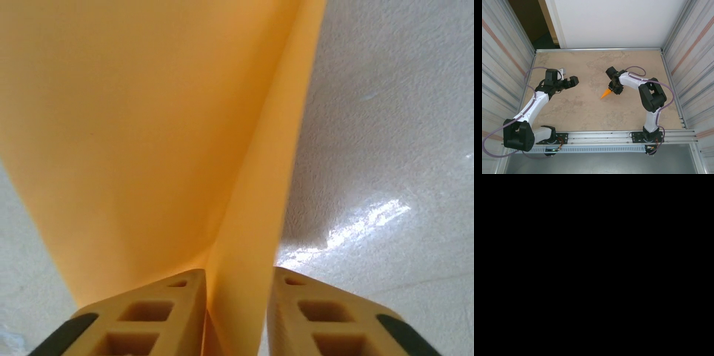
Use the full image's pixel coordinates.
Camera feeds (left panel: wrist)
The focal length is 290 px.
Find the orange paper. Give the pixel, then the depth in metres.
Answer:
(148, 148), 0.098 metres

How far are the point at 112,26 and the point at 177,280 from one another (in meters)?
0.08

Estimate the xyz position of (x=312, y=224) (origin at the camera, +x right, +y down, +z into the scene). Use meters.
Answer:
(0.027, 0.017, 0.101)

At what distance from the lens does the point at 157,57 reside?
0.09m

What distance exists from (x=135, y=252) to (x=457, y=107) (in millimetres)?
118

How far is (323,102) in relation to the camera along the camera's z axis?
0.285ft

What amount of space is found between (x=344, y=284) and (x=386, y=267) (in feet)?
0.05

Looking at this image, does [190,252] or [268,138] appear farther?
[190,252]

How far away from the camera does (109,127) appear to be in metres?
0.10

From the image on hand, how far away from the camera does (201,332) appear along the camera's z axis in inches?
3.27

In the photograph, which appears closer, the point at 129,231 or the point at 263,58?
the point at 263,58

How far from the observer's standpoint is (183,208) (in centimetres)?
10.4

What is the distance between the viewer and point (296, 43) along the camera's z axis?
3.13 inches

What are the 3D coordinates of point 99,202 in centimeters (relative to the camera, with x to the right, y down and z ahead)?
(-5.1, 1.0, 10.9)

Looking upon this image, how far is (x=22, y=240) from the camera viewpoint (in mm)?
123

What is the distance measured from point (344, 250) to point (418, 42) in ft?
0.22

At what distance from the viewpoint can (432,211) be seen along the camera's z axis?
0.09 metres
